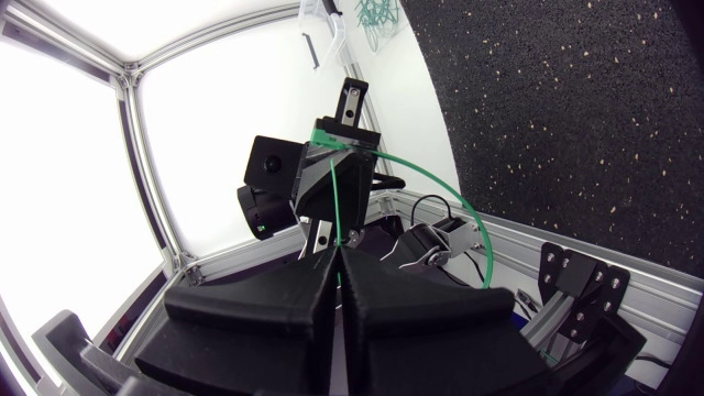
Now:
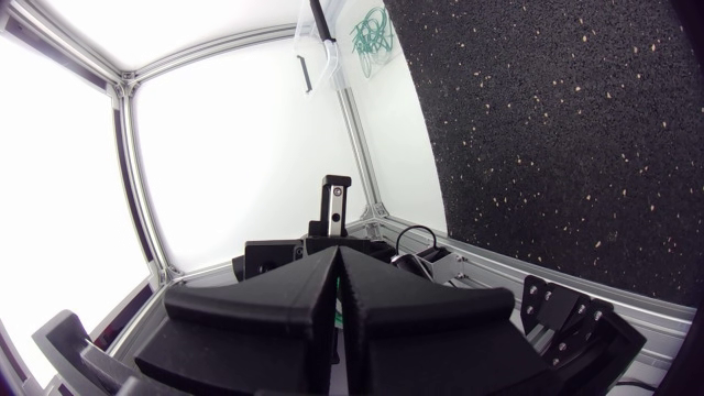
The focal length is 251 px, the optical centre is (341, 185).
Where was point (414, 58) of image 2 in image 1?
[421, 29]
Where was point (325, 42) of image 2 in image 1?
[331, 16]
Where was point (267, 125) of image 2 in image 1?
[275, 104]
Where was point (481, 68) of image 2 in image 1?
[489, 36]
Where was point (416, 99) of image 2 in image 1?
[425, 69]
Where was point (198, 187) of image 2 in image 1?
[208, 170]
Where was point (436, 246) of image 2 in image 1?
[451, 217]
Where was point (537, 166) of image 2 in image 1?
[550, 131]
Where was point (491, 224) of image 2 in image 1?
[505, 192]
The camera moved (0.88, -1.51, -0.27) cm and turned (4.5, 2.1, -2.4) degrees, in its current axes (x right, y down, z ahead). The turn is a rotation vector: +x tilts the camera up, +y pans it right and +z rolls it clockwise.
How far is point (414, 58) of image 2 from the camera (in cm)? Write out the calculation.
In image 1: (421, 29)
Lens distortion: too large to triangulate
Depth ≈ 42.1 cm
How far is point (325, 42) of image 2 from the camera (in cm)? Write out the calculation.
In image 1: (331, 16)
Lens distortion: too large to triangulate
Depth ≈ 38.0 cm
